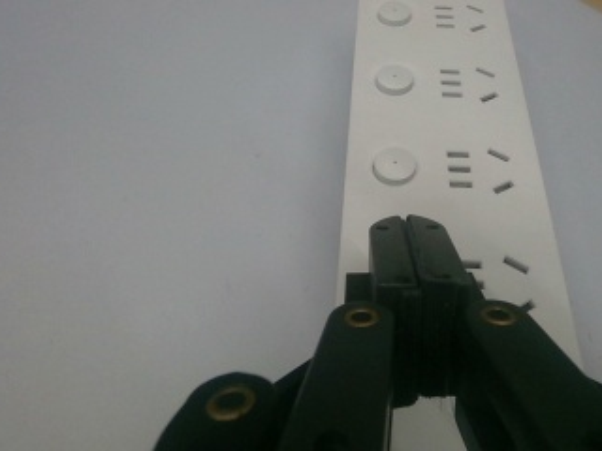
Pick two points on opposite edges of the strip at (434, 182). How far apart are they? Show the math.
Real size ≈ 6.6 cm
Edges: (345, 182), (542, 182)
Size in pixels = 542 - 345 = 197 px
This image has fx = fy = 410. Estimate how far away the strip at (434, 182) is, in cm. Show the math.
Depth = focal length · real size / size in pixels = 410 · 6.6 / 197 = 13.7 cm
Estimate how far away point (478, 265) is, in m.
0.122
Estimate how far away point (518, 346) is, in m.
0.062
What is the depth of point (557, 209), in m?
0.170
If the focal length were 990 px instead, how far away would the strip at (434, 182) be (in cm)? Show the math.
Depth = focal length · real size / size in pixels = 990 · 6.6 / 197 = 33.2 cm
